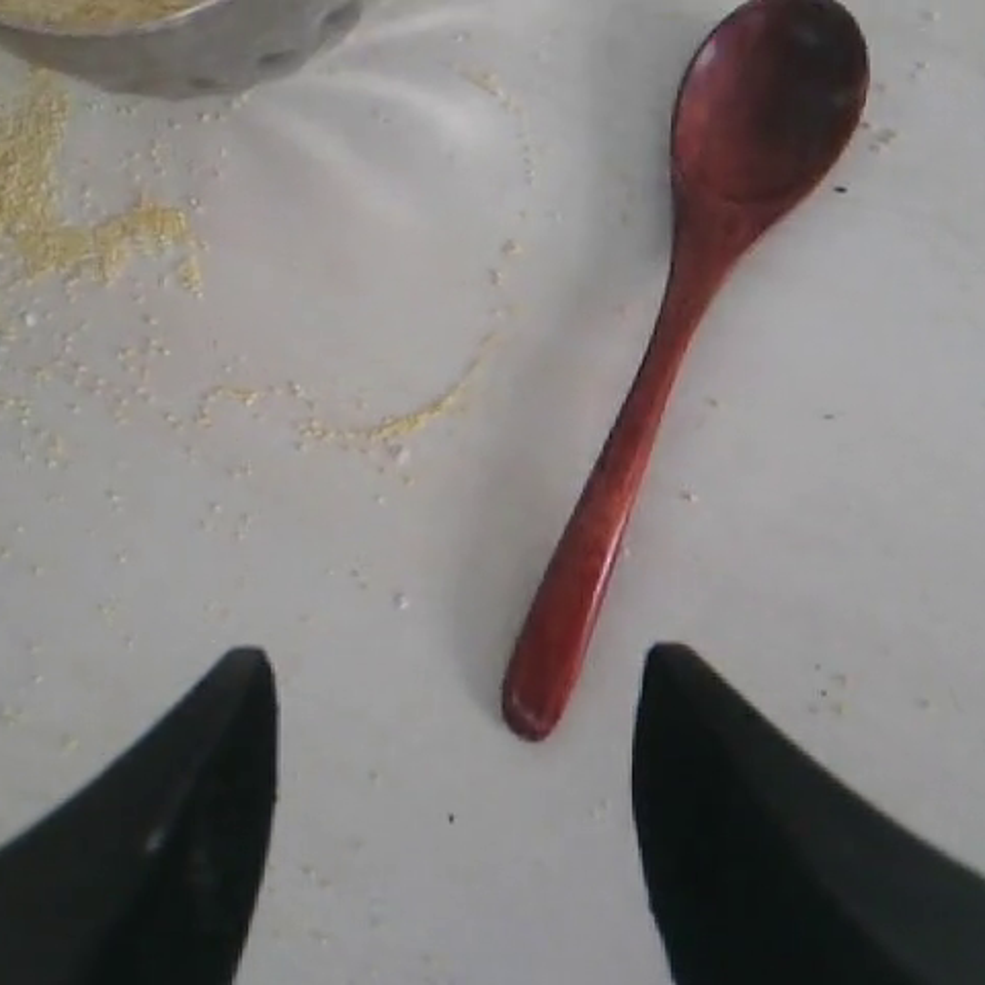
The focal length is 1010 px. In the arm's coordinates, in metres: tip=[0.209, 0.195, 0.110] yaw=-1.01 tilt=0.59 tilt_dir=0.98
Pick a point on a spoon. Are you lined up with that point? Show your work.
Spoon: pixel (651, 392)
Going straight down, the gripper lands at: (582, 680)
Gap right in the picture ~ 0.016 m
Gap up in the picture ~ 0.065 m
Picture right, in the arm's axes = (cos(yaw), sin(yaw)) = (cos(-1.01), sin(-1.01)) = (0.532, -0.847)
Picture up, in the arm's axes = (-sin(yaw), cos(yaw)) = (0.847, 0.532)
Move = gap right * picture right + gap up * picture up = 0.016 * (0.532, -0.847) + 0.065 * (0.847, 0.532) = (0.064, 0.021) m
New position = tip + move = (0.209, 0.195) + (0.064, 0.021) = (0.273, 0.216) m
Length of the move = sqrt(0.064**2 + 0.021**2) = 0.067 m
Lined up (within 0.02 m)? 0.067 >= 0.02, so no
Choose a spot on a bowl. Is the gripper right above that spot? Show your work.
Bowl: pixel (161, 50)
Going straight down, the gripper lands at: (582, 680)
Gap right in the picture ~ -0.082 m
Gap up in the picture ~ 0.132 m
Picture right, in the arm's axes = (cos(yaw), sin(yaw)) = (cos(-1.01), sin(-1.01)) = (0.532, -0.847)
Picture up, in the arm's axes = (-sin(yaw), cos(yaw)) = (0.847, 0.532)
Move = gap right * picture right + gap up * picture up = -0.082 * (0.532, -0.847) + 0.132 * (0.847, 0.532) = (0.068, 0.140) m
New position = tip + move = (0.209, 0.195) + (0.068, 0.140) = (0.277, 0.335) m
Length of the move = sqrt(0.068**2 + 0.140**2) = 0.156 m
Lined up (within 0.02 m)? 0.156 >= 0.02, so no
